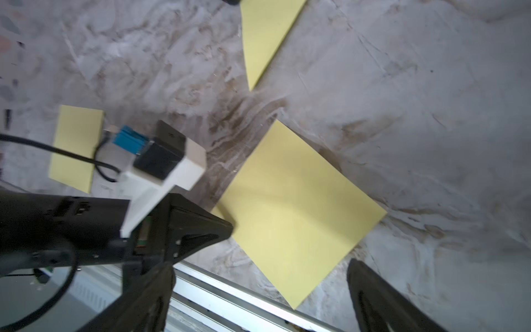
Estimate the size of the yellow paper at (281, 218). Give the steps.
Actual span ~ 14.1 cm
Edge pixels: (247, 254), (332, 166)
Span in pixels = sqrt((332 - 247)**2 + (254 - 166)**2) = 122 px
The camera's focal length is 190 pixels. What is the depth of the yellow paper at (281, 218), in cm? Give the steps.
Distance = focal length * actual span / span in pixels = 190 * 14.1 / 122 = 22.0 cm
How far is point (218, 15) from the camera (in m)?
0.269
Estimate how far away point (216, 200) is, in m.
0.250
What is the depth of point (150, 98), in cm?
30.4
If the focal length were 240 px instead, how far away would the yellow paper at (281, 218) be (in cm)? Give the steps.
Distance = focal length * actual span / span in pixels = 240 * 14.1 / 122 = 27.7 cm
